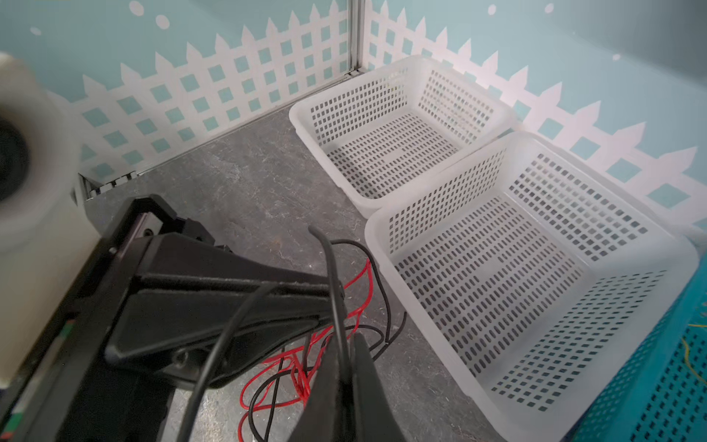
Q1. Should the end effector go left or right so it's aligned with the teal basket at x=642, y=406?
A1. right

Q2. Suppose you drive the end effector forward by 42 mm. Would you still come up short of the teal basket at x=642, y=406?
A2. yes

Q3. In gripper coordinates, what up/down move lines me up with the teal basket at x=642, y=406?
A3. down by 163 mm

